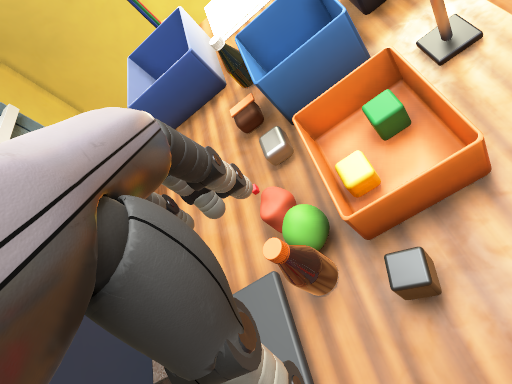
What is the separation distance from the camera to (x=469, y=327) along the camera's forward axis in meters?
0.384

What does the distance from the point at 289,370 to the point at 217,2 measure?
47.77 inches

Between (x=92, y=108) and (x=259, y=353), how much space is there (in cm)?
267.6

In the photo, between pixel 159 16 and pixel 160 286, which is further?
pixel 159 16

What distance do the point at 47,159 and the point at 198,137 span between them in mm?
813

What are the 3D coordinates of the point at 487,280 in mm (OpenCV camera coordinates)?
(256, 98, 392)

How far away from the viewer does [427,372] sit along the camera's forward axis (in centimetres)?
38.8

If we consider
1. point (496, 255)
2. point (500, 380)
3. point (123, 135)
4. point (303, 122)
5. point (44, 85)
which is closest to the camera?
point (123, 135)

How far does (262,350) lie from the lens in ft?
0.348

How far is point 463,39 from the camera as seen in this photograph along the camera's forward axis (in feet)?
1.737

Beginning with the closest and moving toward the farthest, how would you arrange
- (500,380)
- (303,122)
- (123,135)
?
1. (123,135)
2. (500,380)
3. (303,122)

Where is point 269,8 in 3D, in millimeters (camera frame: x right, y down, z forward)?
(26, -350, 676)

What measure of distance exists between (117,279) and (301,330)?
467mm

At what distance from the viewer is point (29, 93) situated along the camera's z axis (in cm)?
214.1

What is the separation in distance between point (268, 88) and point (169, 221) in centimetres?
55.1

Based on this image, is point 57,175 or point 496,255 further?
point 496,255

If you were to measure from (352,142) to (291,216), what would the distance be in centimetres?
17.6

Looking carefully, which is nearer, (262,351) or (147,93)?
(262,351)

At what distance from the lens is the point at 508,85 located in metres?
0.472

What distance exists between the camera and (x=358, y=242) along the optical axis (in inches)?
19.74

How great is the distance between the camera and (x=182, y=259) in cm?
7.9

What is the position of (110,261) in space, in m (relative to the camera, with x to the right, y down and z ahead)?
(-0.029, 0.014, 0.072)

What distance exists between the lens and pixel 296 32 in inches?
28.51
